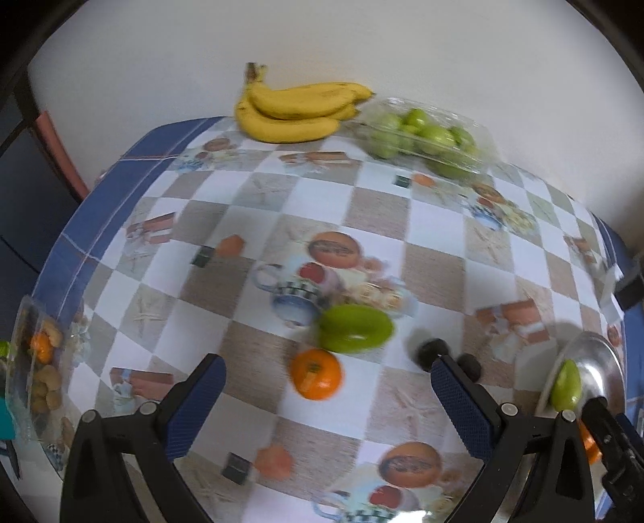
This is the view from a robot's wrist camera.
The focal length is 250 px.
Query: Which direction, right or left, would a robot push the green fruit at (x=439, y=138) to get it to the small orange at (x=316, y=371)?
Result: Left
Query: Would a finger opening of 1.9 cm be too small for the small orange at (x=316, y=371)? Write 1 for yes and 0 for no.
Result: 1
Query: Versus the small orange at (x=316, y=371), is the green fruit at (x=439, y=138) closer or farther in camera depth?
Result: Farther
Query: Ignoring horizontal offset, is the green fruit at (x=439, y=138) down or up from the small orange at (x=316, y=371) in the frame?
Result: Up
